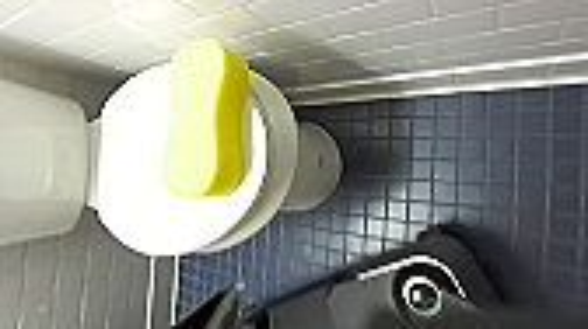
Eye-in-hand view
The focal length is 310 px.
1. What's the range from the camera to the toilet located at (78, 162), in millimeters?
699 millimeters
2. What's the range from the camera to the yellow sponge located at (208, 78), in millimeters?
433 millimeters
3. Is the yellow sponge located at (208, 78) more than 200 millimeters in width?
nope
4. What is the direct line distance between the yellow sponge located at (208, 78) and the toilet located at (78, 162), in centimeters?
47 centimeters
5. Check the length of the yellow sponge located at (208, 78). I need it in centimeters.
23 centimeters
